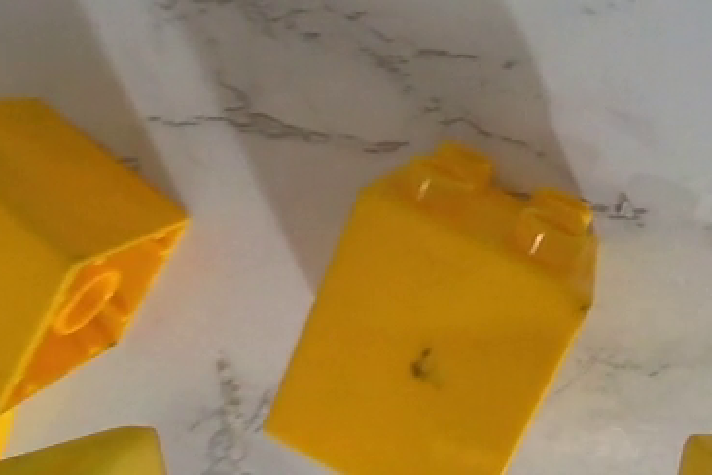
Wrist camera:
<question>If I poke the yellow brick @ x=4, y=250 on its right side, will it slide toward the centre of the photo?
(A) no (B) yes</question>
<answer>A</answer>
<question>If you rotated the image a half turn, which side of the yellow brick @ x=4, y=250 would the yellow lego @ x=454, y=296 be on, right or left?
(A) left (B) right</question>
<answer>A</answer>
